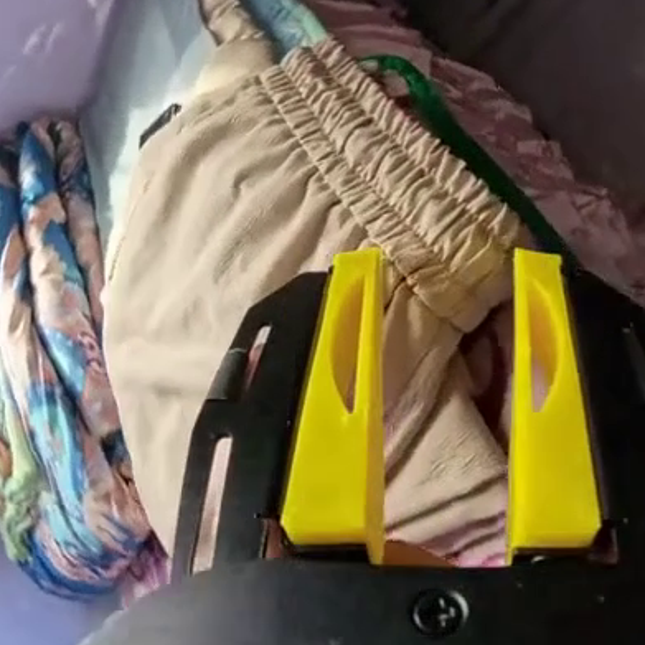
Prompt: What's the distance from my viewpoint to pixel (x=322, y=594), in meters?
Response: 0.056 meters

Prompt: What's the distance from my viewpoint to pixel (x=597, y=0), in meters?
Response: 0.836 meters

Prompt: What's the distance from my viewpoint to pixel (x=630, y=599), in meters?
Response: 0.045 meters

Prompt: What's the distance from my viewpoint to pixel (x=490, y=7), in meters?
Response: 1.017 meters

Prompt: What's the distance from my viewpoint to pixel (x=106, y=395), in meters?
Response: 0.777 meters

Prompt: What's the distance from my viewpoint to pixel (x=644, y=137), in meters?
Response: 0.814 meters

